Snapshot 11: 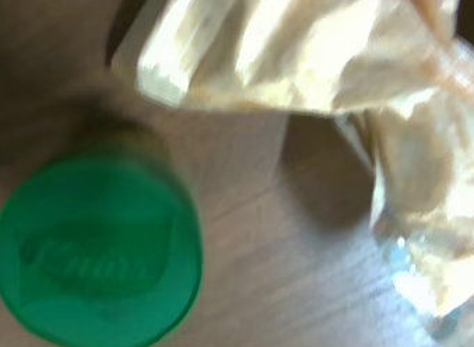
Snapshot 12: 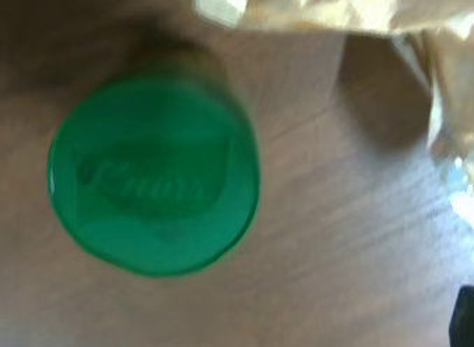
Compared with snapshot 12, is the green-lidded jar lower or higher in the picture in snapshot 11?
lower

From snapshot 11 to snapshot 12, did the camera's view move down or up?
down

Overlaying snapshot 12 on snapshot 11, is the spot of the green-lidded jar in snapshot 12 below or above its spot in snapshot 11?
above

